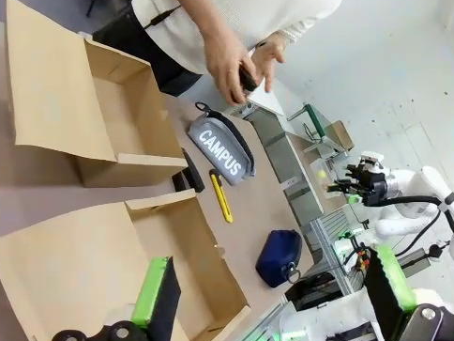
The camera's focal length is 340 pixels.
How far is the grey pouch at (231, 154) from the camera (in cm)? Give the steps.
Actual size ≈ 21.8 cm
Edge pixels: (199, 116), (249, 176)
Size in the image = √((249 - 199)² + (176 - 116)²) = 78 px
Depth = focal length × actual size / size in the image = 340 × 21.8 / 78 = 95.0 cm
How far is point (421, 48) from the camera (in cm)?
319.7
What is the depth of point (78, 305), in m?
0.311
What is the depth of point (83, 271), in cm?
33.7
